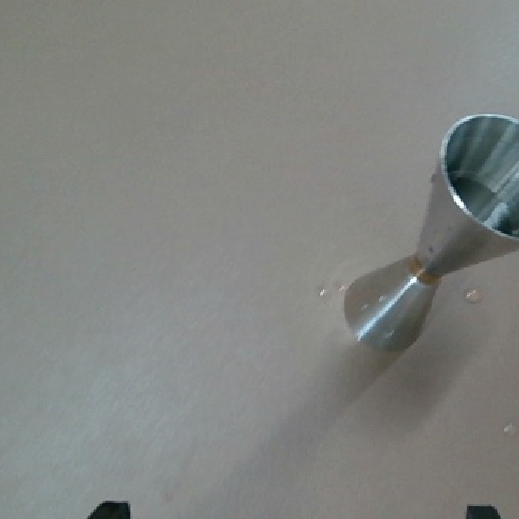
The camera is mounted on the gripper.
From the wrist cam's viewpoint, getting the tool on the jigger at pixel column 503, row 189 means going up.
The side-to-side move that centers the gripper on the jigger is 0.07 meters to the right.
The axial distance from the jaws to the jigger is 0.04 meters.
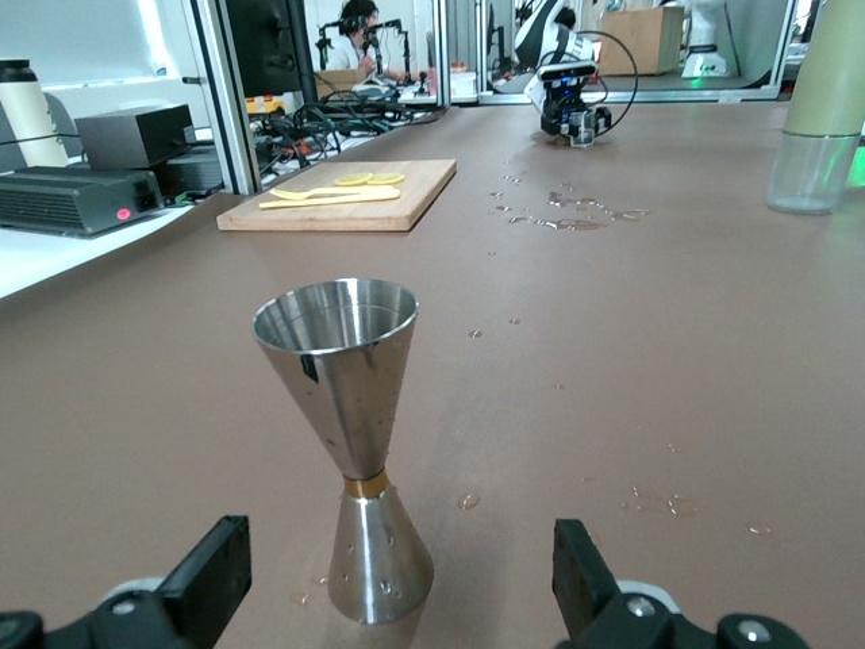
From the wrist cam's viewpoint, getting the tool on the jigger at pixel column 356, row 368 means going up.
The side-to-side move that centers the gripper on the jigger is 0.01 meters to the left.
